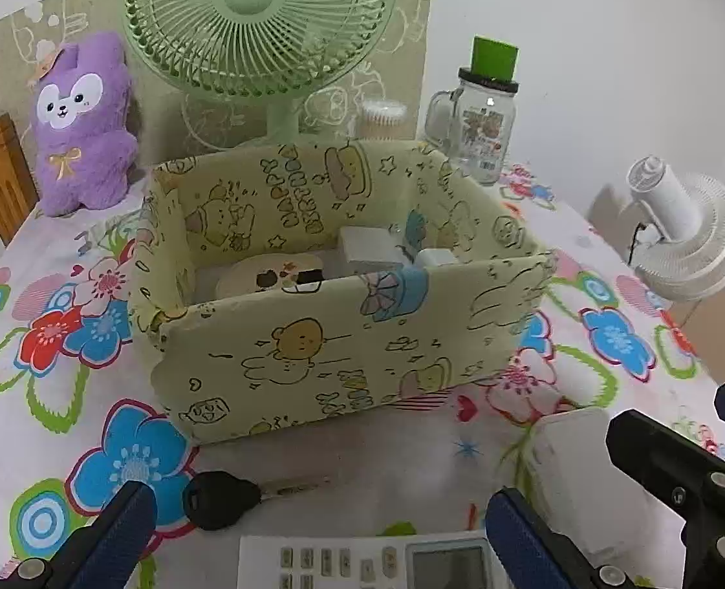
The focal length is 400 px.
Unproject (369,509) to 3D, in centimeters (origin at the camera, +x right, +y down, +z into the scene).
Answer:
(0.5, 10.6, 17.8)

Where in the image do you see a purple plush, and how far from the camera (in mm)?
[80,127], 331 mm

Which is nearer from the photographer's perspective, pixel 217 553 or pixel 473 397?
pixel 217 553

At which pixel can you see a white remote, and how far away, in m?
[372,582], 0.134 m

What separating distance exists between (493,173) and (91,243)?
0.466 m

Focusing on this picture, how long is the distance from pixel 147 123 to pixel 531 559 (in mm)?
577

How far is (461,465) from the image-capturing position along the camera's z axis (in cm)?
20.1

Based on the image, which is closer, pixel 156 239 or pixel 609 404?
pixel 156 239

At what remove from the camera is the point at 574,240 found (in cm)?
41.9

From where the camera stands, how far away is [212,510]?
0.535 ft

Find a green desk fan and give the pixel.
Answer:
(258, 17)

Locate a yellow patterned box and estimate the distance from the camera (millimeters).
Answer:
(339, 333), 157 millimeters

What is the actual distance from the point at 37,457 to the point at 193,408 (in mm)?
128

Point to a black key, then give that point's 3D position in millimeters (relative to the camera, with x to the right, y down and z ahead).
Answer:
(222, 502), at (-68, 101, 167)

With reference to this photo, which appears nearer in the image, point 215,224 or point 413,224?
point 215,224

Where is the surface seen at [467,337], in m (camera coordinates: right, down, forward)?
(0.053, 0.021, 0.196)

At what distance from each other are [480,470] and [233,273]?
20.9 cm

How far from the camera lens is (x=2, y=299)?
266mm

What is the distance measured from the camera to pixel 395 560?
0.143 metres

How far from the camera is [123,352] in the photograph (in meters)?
0.236

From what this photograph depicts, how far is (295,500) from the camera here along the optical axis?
17.7cm

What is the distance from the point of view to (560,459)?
6.92 inches
